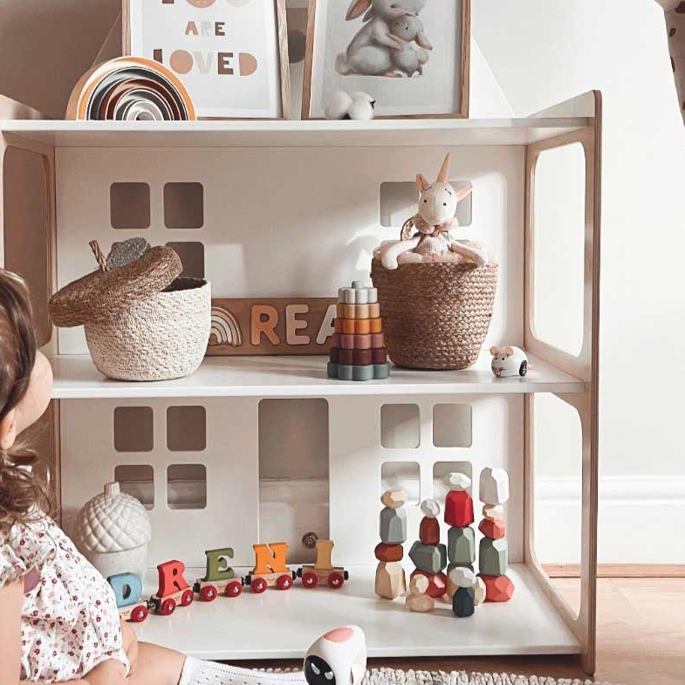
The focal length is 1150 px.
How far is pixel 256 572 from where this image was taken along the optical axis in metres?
1.71

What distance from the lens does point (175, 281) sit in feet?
5.36

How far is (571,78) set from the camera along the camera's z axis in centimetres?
180

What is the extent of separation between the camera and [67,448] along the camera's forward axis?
1780 mm

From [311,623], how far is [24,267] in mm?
703

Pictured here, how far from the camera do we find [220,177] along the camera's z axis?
1766 mm

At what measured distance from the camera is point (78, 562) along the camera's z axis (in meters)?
1.06

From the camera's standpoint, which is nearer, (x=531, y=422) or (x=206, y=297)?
(x=206, y=297)

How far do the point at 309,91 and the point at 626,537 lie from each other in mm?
885

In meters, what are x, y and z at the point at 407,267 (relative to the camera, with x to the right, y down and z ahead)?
(0.09, -0.10, 1.58)

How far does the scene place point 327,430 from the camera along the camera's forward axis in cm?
182

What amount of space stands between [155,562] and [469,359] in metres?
0.60

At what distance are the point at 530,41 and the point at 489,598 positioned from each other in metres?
0.84

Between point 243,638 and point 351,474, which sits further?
point 351,474

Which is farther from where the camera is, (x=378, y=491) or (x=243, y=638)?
(x=378, y=491)

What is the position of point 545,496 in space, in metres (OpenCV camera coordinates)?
(0.33, 0.25, 1.88)

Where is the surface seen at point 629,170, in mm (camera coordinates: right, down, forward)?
(448, -267, 1830)

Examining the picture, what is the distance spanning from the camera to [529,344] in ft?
5.84

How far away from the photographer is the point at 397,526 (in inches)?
63.8

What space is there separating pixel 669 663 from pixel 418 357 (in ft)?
1.72

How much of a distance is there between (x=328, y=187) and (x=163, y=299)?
16.6 inches
